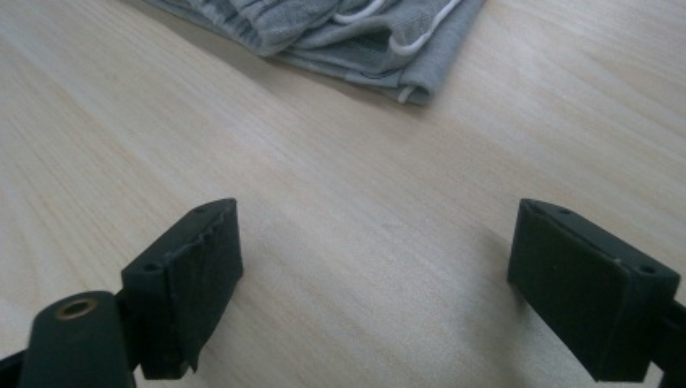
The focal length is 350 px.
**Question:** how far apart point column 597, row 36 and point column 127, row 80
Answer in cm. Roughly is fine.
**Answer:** around 20 centimeters

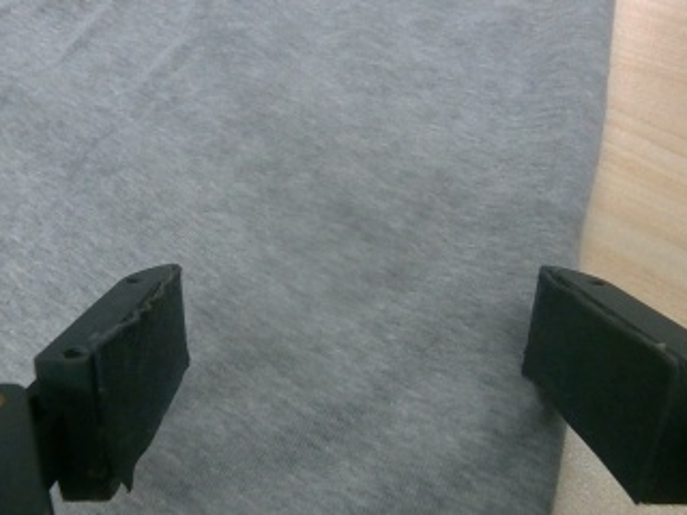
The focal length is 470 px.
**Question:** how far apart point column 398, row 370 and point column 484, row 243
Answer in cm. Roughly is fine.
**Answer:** around 3 centimeters

